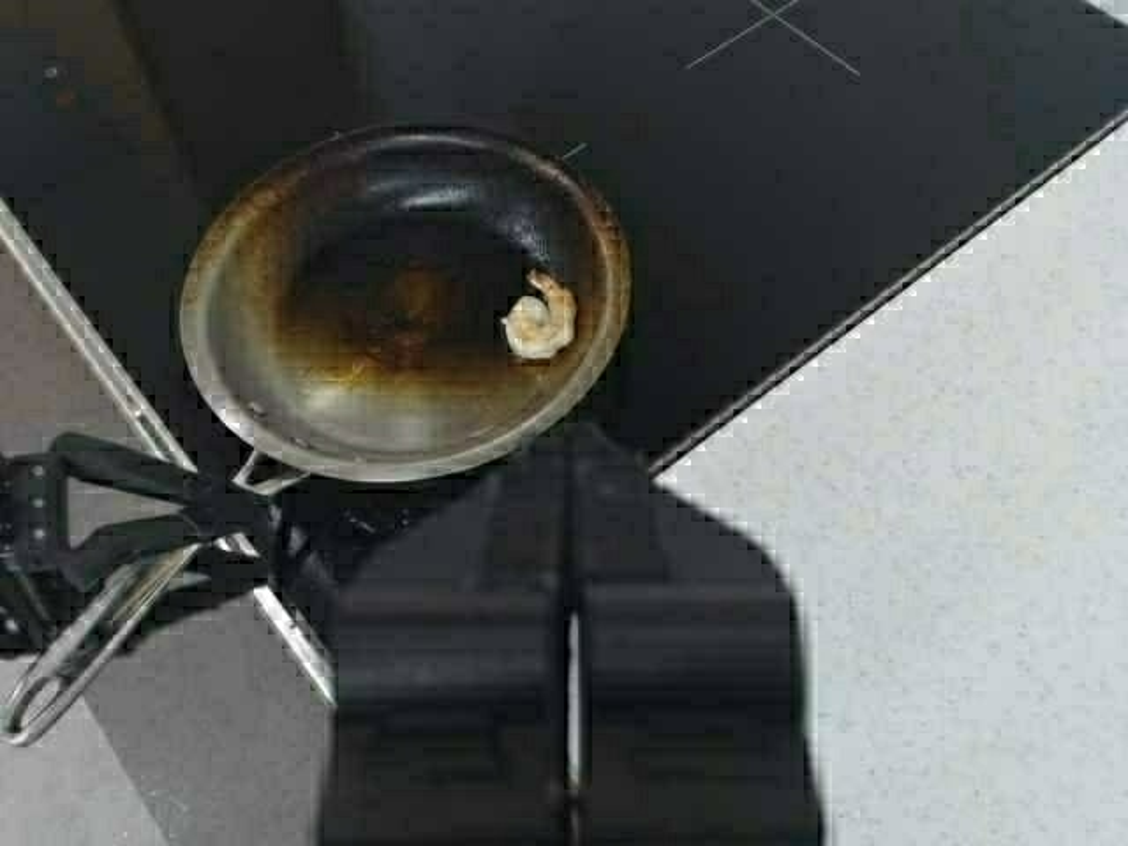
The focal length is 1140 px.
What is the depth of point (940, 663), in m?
0.46
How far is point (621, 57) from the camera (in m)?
0.62
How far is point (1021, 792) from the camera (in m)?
0.43
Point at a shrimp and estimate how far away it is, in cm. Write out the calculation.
Pixel: (538, 325)
Endpoints: (522, 356), (561, 287)
Size in the image = √((561 - 522)² + (356 - 287)²) = 79 px
Physical size ≈ 3.7 cm
Depth = focal length × physical size / size in the image = 1140 × 3.7 / 79 = 53.4 cm
